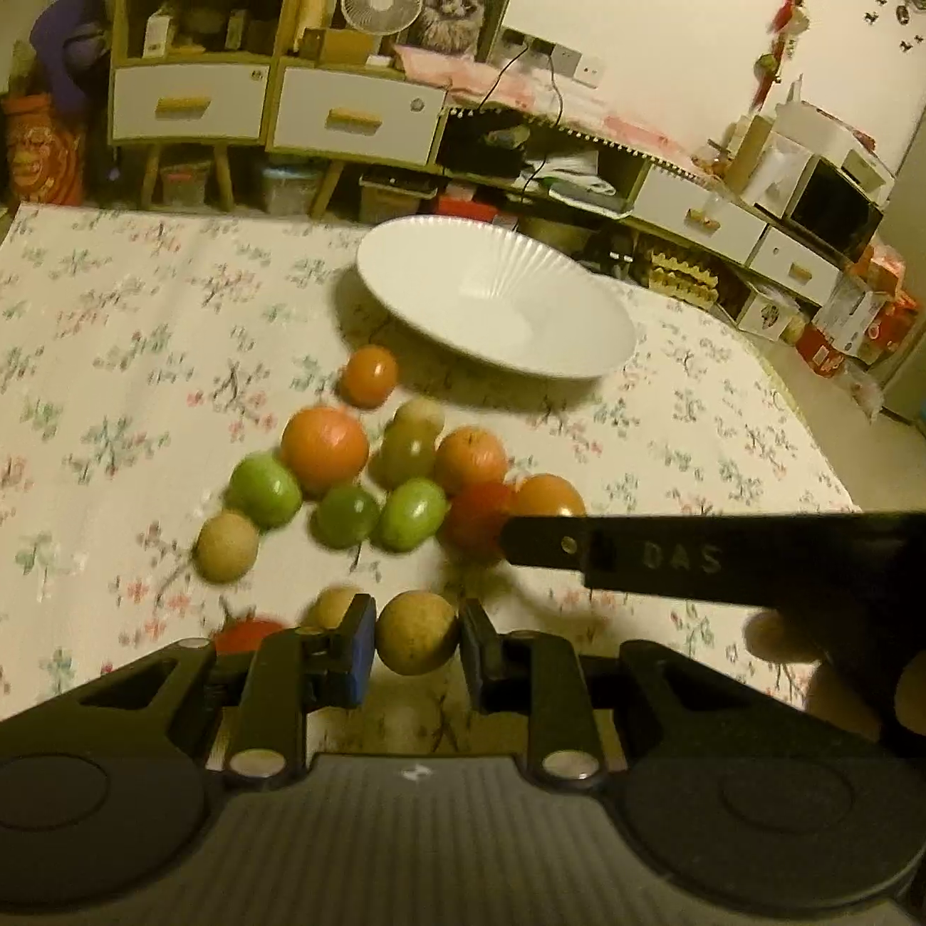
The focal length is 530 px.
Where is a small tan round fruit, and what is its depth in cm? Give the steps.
Location: (417, 633)
Edges: (417, 590), (417, 674)
Apparent size = 674 - 590 = 84 px
Actual size ≈ 2.2 cm
Depth = focal length × actual size / apparent size = 530 × 2.2 / 84 = 13.9 cm
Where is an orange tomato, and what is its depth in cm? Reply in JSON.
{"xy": [546, 496], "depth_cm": 21.5}
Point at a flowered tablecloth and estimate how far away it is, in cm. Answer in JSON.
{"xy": [75, 398], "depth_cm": 24.8}
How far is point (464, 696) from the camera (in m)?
0.204
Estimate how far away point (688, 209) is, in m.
1.156
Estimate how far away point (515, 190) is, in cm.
111.6
